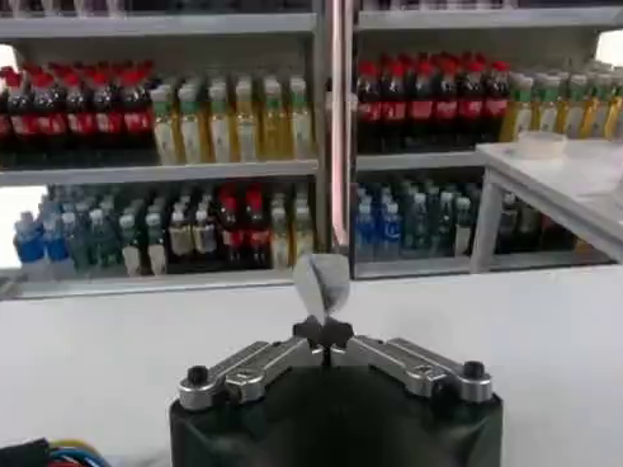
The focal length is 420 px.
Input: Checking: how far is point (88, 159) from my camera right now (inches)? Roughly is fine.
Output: 44 in
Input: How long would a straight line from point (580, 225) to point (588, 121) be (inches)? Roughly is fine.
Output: 26 in
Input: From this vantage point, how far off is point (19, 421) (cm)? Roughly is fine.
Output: 29 cm
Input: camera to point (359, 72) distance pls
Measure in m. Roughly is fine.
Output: 1.11 m
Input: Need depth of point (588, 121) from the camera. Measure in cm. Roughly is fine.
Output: 117 cm
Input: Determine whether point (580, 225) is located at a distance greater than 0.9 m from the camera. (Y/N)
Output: N
